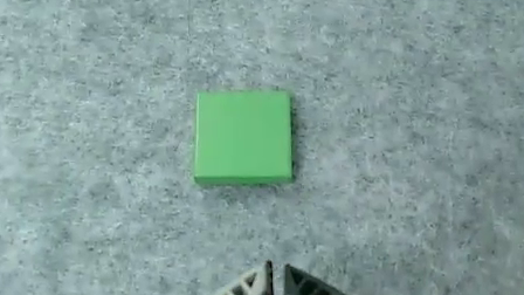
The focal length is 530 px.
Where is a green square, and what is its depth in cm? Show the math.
Position in the image: (241, 138)
Endpoints: (195, 137), (292, 137)
Size in pixels = 292 - 195 = 97 px
Physical size ≈ 3.5 cm
Distance from the camera = focal length · physical size / size in pixels = 530 · 3.5 / 97 = 19.1 cm
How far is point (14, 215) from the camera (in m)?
0.187
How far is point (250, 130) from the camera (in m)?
0.192
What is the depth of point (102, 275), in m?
0.182
